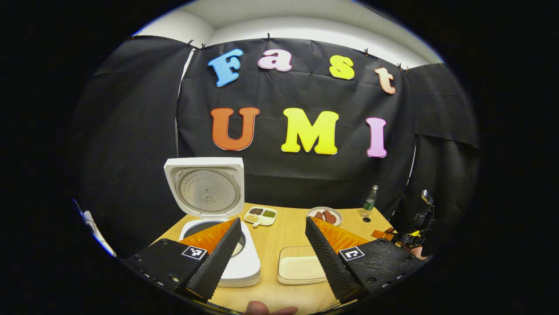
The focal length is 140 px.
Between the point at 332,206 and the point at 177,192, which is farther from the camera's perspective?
the point at 332,206

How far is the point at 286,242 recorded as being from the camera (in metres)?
0.453

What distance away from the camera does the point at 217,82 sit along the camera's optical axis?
2.372ft

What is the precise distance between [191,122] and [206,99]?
0.196 m

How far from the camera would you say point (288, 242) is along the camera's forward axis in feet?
1.488

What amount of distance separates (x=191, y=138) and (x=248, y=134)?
15.61 inches

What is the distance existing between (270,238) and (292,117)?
2.308 feet

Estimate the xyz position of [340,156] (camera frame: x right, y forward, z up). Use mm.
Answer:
(370, 772, 17)

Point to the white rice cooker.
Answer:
(245, 266)

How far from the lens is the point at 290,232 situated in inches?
20.33

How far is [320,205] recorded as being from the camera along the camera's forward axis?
2.759 feet

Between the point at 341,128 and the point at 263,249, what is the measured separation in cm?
79.3

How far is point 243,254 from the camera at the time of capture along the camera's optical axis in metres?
0.270

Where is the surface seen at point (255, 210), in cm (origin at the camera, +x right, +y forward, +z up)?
(-12.4, 68.1, -30.9)

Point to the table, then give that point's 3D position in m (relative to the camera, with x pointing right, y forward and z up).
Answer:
(279, 227), at (0.004, 0.554, -0.346)

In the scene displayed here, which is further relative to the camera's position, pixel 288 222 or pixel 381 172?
pixel 381 172

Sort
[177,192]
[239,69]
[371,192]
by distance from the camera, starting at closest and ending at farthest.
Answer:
[177,192] < [371,192] < [239,69]

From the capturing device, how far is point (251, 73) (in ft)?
2.356

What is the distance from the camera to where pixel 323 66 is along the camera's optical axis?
0.670m
